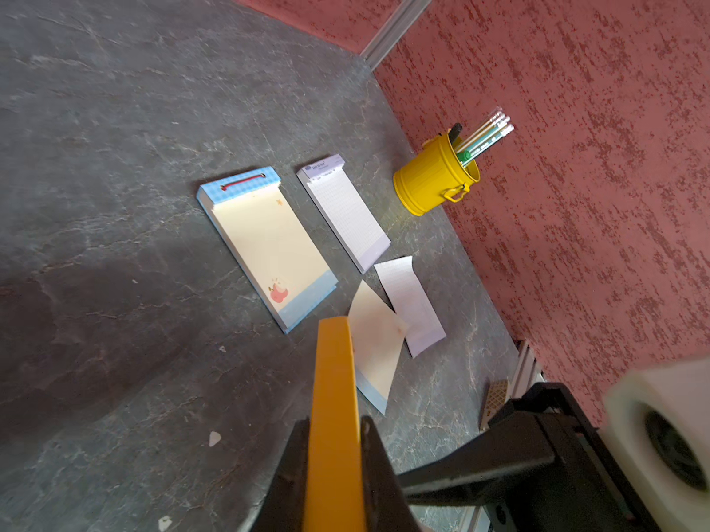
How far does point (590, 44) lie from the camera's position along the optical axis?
21.38 inches

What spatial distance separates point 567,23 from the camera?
55.2 centimetres

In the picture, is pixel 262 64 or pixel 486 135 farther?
pixel 486 135

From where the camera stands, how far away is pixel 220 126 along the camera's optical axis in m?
0.321

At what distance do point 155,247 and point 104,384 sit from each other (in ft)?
0.321

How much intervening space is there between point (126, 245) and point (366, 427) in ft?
0.731

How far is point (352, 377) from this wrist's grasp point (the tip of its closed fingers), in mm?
17

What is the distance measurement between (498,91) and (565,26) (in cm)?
12.6

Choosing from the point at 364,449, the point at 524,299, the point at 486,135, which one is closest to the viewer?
the point at 364,449

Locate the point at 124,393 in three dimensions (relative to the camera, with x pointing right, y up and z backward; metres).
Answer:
(-0.148, -0.077, -0.181)

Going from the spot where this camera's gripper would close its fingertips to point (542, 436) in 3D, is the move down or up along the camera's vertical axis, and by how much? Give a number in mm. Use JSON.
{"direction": "down", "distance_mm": 20}

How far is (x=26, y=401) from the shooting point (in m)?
0.151

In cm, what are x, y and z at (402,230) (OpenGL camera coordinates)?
(7.9, 5.6, -51.6)

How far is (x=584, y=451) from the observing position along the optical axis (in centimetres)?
13.8

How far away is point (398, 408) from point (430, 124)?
1.993 ft

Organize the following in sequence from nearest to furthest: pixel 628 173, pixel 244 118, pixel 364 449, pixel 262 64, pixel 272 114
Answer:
pixel 364 449 < pixel 244 118 < pixel 272 114 < pixel 262 64 < pixel 628 173

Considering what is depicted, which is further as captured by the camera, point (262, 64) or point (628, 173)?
point (628, 173)

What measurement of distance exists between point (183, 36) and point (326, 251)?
11.27 inches

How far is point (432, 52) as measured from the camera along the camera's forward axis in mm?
682

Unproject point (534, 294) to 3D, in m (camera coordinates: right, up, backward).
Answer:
(0.386, -0.057, -0.682)

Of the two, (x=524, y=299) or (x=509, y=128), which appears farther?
(x=524, y=299)

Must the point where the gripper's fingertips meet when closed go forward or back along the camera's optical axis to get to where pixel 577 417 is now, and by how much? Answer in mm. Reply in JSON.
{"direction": "forward", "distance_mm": 56}

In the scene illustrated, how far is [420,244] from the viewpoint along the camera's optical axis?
541 mm

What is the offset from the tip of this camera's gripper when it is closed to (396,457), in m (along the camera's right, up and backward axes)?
(0.050, -0.139, -0.226)

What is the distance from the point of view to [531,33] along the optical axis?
0.582 meters

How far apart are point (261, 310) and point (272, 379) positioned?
0.059m

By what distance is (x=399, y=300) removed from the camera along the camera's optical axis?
1.398 ft
